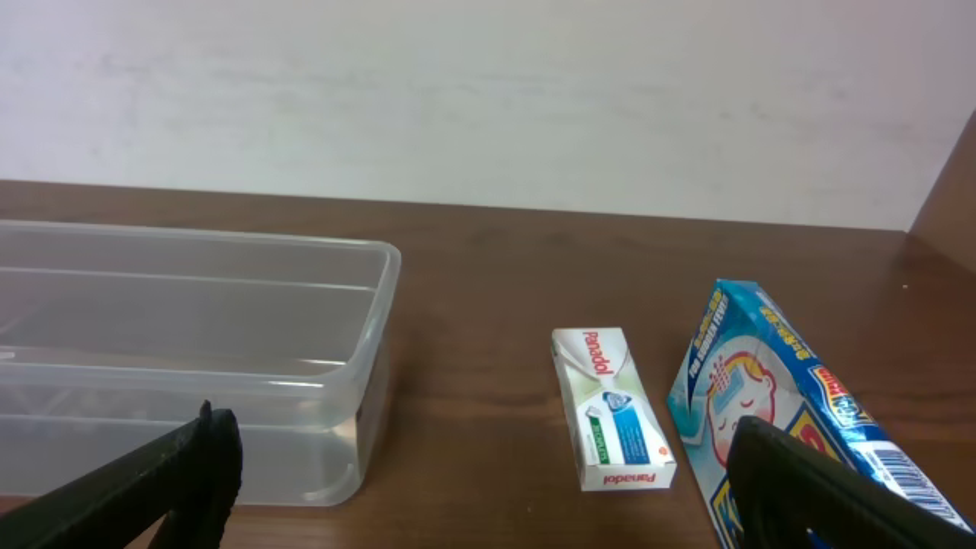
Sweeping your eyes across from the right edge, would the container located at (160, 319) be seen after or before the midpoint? after
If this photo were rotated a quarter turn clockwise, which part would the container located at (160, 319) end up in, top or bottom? top
